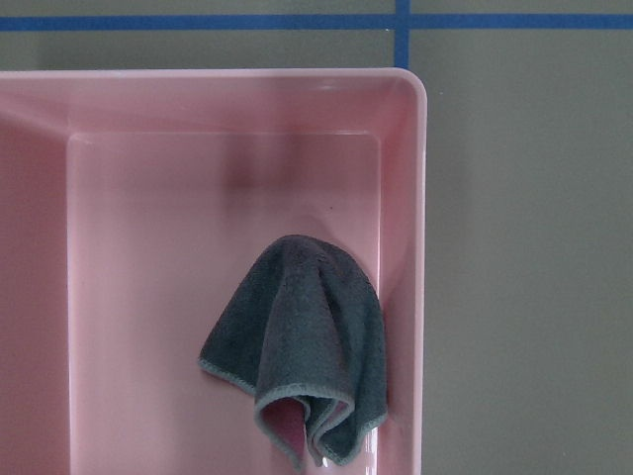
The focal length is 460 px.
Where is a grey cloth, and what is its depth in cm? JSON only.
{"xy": [298, 336], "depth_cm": 25.2}
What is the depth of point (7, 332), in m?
0.272
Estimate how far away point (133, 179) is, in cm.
32.4
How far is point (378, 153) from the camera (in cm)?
31.8
